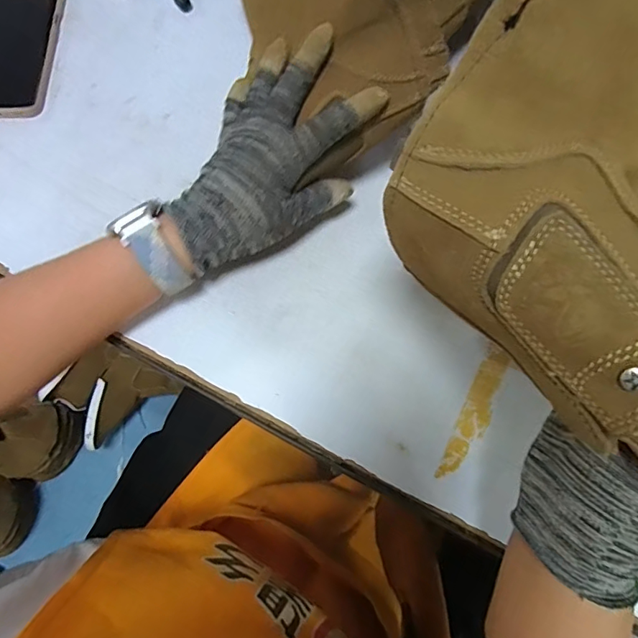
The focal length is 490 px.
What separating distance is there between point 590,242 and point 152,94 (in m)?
0.426

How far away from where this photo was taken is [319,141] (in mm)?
338

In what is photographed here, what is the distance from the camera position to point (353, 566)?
41.6cm

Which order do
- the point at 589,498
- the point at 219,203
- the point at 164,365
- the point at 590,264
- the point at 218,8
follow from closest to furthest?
the point at 590,264 < the point at 589,498 < the point at 219,203 < the point at 164,365 < the point at 218,8

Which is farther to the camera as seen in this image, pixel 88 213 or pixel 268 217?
pixel 88 213

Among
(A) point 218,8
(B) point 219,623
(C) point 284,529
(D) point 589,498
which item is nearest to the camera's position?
(D) point 589,498

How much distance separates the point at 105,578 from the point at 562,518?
0.793ft

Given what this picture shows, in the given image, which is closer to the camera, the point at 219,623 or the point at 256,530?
the point at 219,623

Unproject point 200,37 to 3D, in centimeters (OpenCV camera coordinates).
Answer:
(-12.1, -28.6, 48.2)

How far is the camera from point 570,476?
22.8 cm

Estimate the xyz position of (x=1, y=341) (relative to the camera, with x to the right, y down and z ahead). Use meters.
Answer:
(-0.203, 0.014, 0.302)

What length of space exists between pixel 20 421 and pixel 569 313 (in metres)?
1.023

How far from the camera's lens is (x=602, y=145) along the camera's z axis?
7.80 inches

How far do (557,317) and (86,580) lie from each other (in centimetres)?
27.3

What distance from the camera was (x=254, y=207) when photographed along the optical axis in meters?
0.338

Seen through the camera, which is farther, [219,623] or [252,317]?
[252,317]

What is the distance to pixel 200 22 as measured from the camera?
1.606 ft

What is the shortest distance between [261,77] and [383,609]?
0.423m

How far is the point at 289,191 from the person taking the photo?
35.0 cm

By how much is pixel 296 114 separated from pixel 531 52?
0.199m

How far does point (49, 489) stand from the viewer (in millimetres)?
1073

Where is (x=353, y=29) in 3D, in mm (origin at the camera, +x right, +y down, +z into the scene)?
(24, -202, 338)

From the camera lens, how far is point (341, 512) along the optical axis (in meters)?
0.471
